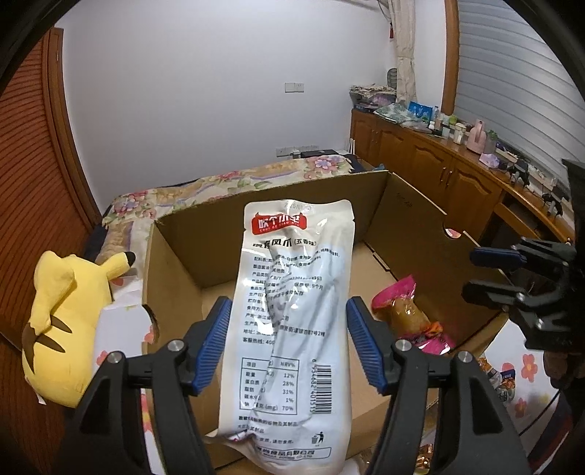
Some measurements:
nearer item, the white snack packet at (289, 311) vs the spot at (258, 239) = The white snack packet at (289, 311).
nearer item, the spot at (397, 204) vs the spot at (237, 121) = The spot at (397, 204).
nearer item, the spot at (356, 328) vs the spot at (274, 119) = The spot at (356, 328).
nearer item, the spot at (336, 57) vs the spot at (380, 172) = The spot at (380, 172).
